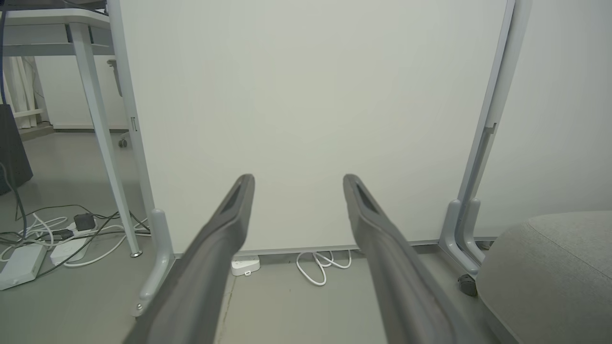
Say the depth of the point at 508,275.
Around 495 millimetres
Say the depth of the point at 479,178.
Around 775 millimetres
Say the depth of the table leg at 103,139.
Around 728 millimetres
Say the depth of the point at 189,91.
Around 589 millimetres
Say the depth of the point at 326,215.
Around 757 millimetres
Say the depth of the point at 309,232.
Around 772 millimetres
